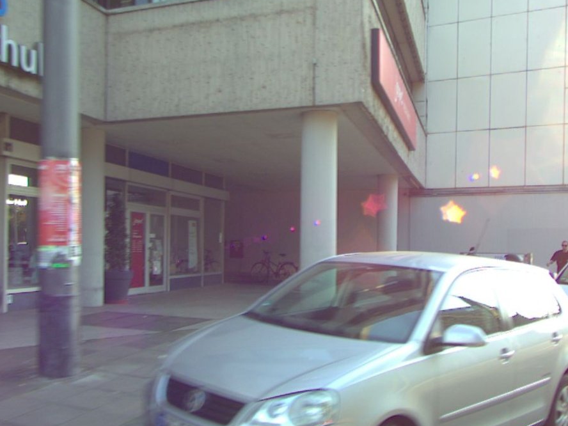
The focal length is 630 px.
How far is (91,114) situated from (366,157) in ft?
26.9

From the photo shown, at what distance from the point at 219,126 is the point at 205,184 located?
7083 millimetres

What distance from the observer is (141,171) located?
15388 millimetres

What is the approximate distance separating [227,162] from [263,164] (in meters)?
1.17

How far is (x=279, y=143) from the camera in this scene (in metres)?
14.7

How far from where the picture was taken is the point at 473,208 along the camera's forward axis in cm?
2492

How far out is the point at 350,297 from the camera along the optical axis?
18.0 ft

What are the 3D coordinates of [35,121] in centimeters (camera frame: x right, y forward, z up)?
(-472, 1168, 169)

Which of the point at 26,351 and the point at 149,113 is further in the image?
the point at 149,113

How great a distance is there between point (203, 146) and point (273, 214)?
1198 cm

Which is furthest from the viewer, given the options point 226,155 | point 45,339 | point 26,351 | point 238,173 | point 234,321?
point 238,173

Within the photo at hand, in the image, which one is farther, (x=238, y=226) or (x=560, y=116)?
(x=238, y=226)

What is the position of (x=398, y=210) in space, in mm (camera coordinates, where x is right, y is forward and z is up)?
(4251, 24969, 55)

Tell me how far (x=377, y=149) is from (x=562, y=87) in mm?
10802

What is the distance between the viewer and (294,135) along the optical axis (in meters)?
13.6

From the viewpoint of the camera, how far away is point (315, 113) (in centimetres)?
1096

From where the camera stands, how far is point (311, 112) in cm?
1098

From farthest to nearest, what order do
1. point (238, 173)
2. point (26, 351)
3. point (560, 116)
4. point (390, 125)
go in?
1. point (560, 116)
2. point (238, 173)
3. point (390, 125)
4. point (26, 351)

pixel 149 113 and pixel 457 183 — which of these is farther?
pixel 457 183

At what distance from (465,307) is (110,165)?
35.0 ft

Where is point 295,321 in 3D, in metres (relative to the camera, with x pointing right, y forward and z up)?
(0.07, 4.33, -0.71)

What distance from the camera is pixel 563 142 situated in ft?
76.1

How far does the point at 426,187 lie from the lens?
81.7 ft
